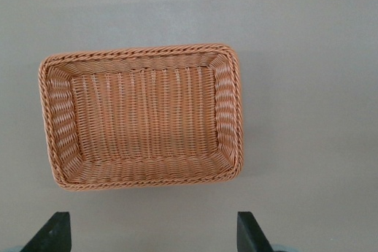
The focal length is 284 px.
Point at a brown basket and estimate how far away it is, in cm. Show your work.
Pixel: (140, 53)
Edge pixels: (43, 123), (241, 111)
Span in pixels = √((241 - 43)² + (123 - 111)²) = 198 px
Physical span ≈ 34.1 cm
Depth = focal length × physical span / span in pixels = 284 × 34.1 / 198 = 48.9 cm
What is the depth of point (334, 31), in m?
0.53
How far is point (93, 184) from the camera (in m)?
0.51
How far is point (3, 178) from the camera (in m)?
0.57
